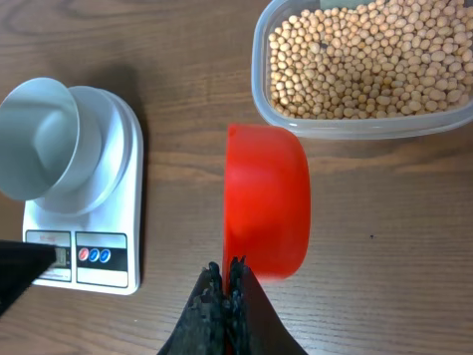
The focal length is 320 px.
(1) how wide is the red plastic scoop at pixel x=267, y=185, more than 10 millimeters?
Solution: yes
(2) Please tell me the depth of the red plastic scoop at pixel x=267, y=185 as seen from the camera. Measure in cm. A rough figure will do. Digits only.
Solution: 11
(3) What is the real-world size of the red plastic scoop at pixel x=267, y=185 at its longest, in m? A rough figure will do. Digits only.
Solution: 0.06
